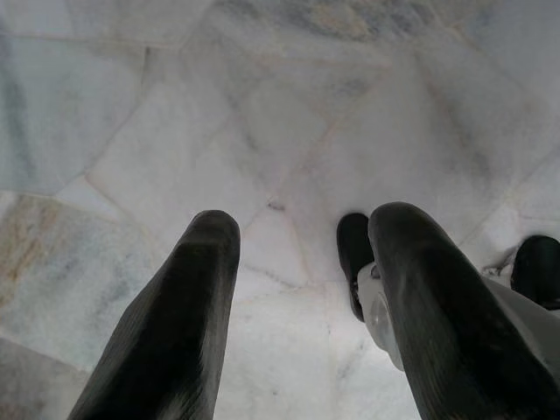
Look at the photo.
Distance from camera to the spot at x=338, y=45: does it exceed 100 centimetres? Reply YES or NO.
NO.

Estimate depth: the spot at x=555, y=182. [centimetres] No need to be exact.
The depth is 62 centimetres.

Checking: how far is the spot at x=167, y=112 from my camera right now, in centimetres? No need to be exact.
71 centimetres.

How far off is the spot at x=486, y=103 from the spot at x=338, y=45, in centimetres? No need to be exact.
Approximately 29 centimetres.

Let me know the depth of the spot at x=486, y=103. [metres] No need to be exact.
0.63 metres.

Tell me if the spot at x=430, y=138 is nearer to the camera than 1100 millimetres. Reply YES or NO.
YES.

